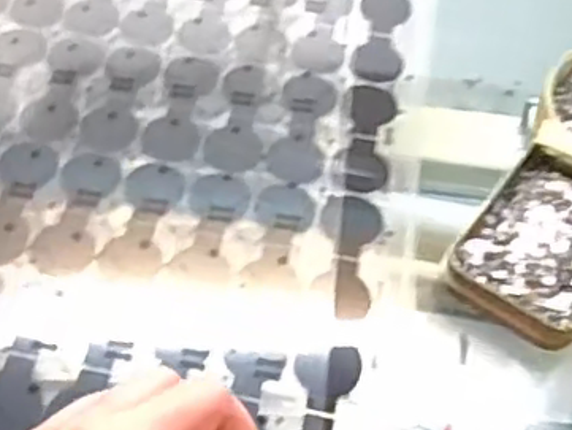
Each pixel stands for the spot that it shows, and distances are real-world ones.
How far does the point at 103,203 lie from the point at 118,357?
77 millimetres

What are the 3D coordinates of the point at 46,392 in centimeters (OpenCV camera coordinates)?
(-9.2, 6.8, 34.5)

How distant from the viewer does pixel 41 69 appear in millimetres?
448

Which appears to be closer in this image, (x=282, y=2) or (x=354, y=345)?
(x=354, y=345)

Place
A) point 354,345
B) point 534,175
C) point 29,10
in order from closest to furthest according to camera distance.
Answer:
point 354,345, point 534,175, point 29,10

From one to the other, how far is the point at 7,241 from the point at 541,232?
23.0 cm

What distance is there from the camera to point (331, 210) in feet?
1.333

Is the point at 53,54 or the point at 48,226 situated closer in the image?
the point at 48,226

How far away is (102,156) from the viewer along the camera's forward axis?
41.9cm

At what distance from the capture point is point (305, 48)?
470 mm

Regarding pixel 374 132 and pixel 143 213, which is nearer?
pixel 143 213

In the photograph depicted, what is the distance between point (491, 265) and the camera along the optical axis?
0.386m

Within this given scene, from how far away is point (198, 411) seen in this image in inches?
11.47

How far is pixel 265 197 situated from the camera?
0.408m

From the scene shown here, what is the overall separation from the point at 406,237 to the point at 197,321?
101 mm

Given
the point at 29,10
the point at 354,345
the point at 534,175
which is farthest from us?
the point at 29,10

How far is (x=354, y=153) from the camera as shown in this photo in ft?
1.409

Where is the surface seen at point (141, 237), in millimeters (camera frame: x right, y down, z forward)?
(-62, 10, 391)

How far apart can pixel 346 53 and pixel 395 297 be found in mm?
149

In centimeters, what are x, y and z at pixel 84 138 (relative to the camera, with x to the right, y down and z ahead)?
(-9.5, -3.6, 42.4)

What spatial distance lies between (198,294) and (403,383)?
0.298 feet

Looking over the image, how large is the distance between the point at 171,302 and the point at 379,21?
204 millimetres

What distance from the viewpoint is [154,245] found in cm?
38.9
